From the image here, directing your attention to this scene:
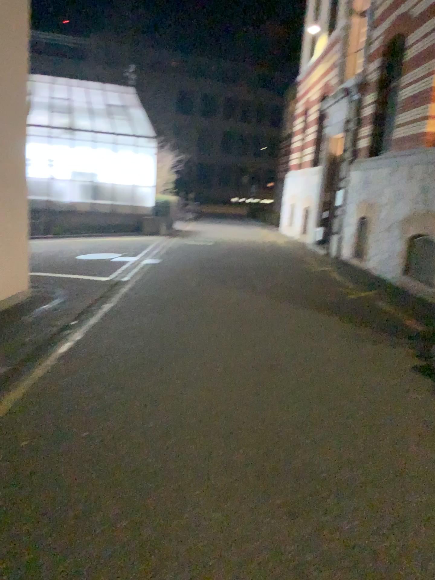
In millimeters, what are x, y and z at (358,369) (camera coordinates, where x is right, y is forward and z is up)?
(1288, 4383, -781)

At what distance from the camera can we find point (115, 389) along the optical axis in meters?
3.66

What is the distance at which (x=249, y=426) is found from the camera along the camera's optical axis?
3176 mm

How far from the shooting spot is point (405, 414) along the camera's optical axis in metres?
3.49

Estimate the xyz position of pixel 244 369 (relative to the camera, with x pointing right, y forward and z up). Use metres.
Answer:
(0.25, 4.23, -0.75)

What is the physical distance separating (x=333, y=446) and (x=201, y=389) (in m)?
1.15

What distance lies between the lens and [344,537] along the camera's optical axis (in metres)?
2.17

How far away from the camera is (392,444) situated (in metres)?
3.04

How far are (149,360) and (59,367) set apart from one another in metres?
0.78

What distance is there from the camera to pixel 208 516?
2258mm

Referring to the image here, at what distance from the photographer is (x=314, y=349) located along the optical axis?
488 centimetres

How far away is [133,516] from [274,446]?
40.1 inches

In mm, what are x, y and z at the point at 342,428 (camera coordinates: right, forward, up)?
(841, 3223, -969)

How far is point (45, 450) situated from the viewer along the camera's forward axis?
9.07ft

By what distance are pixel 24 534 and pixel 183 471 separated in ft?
2.76

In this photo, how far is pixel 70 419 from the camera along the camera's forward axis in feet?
10.3

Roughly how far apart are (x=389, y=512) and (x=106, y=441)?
5.28 feet
